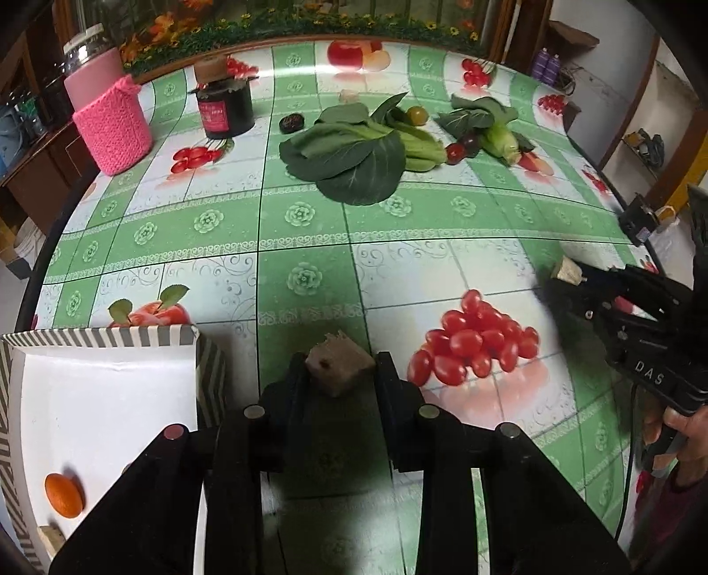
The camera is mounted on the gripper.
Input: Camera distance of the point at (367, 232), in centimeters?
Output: It's 17.6 cm away.
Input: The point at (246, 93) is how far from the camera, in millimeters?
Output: It's about 210 mm away.
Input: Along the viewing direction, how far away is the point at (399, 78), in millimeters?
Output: Estimated at 304 mm.
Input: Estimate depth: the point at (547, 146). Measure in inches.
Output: About 11.8 in.
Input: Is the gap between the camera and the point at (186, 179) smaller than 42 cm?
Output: yes
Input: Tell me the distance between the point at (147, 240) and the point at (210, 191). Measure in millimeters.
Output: approx 65 mm
